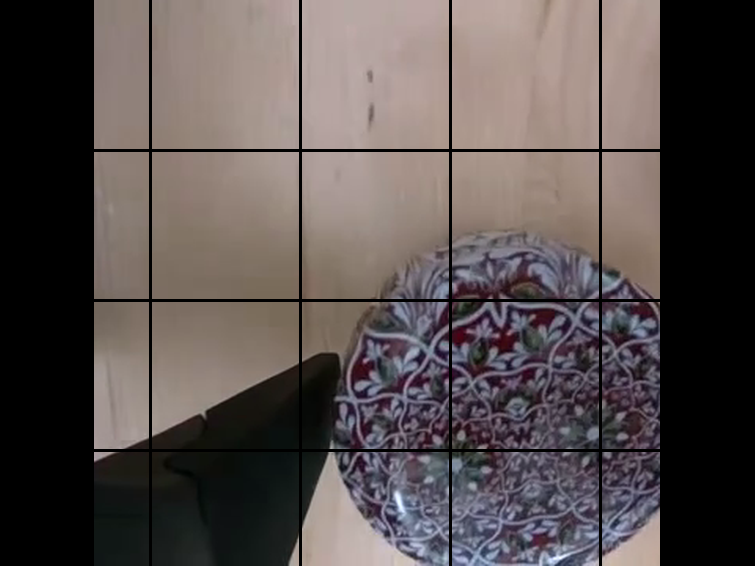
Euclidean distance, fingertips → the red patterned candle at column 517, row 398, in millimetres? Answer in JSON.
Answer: {"value_mm": 24}
